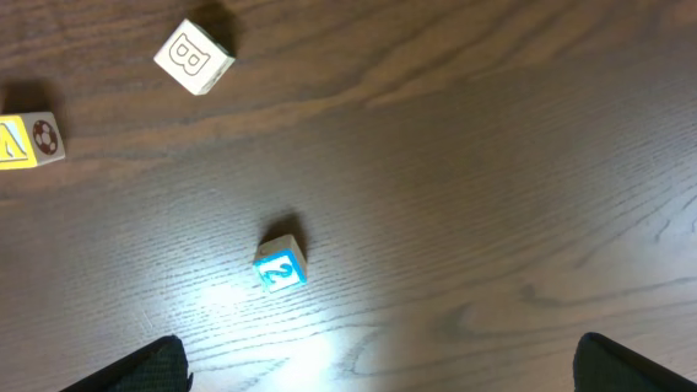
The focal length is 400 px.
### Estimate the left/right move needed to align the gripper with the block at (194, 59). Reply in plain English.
Centering the tool tip on the block at (194, 59) calls for a sideways translation of 10.5cm left.

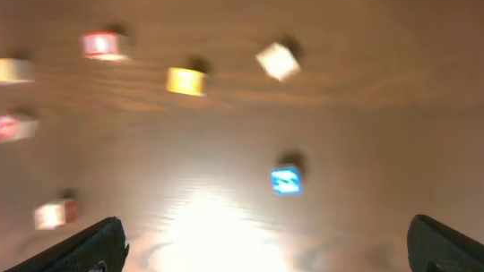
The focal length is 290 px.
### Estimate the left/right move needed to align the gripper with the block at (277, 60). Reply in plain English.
Centering the tool tip on the block at (277, 60) calls for a sideways translation of 1.7cm right.

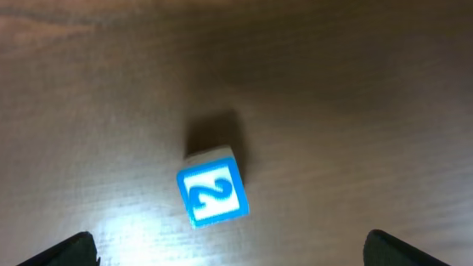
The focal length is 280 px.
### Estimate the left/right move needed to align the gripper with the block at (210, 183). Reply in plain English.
Centering the tool tip on the block at (210, 183) calls for a sideways translation of 0.8cm left.

